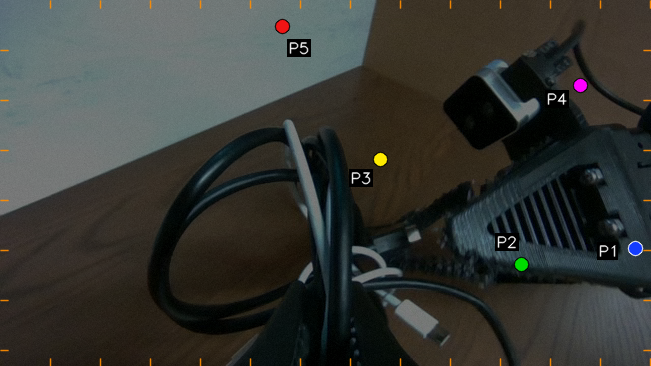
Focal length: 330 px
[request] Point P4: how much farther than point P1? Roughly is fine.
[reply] Roughly 560 millimeters.
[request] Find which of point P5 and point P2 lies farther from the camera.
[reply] Point P5.
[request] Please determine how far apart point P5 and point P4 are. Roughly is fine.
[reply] Roughly 625 millimeters.
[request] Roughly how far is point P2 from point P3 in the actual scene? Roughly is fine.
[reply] Roughly 508 millimeters.
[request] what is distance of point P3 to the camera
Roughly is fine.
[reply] Roughly 625 millimeters.
